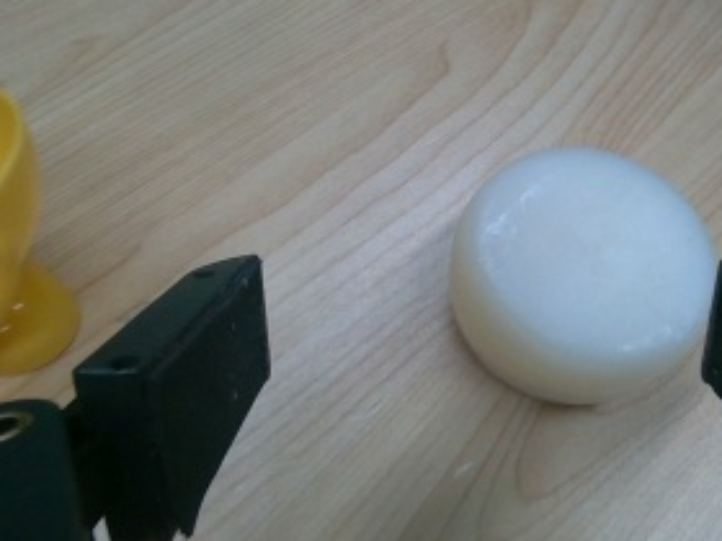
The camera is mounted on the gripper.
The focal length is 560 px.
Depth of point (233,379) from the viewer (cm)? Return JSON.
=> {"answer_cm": 8.3}
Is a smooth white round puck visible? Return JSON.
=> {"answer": true}
